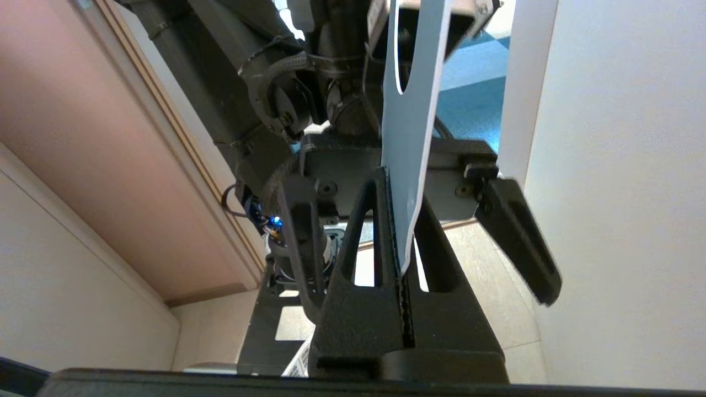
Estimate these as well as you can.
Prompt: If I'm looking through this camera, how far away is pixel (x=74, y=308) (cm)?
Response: ~87.0 centimeters.

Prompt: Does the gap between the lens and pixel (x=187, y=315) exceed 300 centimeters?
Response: No.

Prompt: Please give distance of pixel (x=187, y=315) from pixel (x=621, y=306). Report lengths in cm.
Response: ~120.9 centimeters.

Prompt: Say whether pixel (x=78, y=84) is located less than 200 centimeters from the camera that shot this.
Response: Yes.

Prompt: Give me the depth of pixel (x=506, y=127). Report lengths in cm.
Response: ~121.4 centimeters.

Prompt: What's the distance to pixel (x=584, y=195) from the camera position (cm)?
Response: ~62.1 centimeters.

